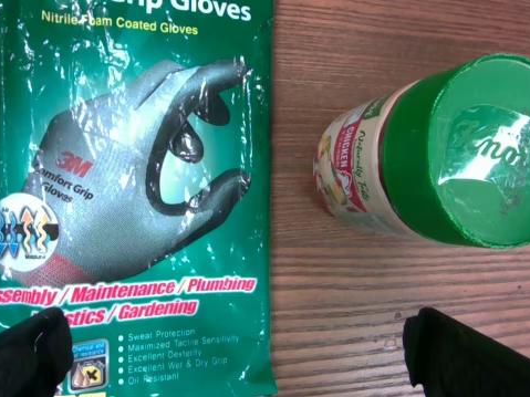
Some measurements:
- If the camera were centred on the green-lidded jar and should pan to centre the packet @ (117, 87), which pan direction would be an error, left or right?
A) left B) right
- B
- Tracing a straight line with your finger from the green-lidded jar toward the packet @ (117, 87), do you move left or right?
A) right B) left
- B
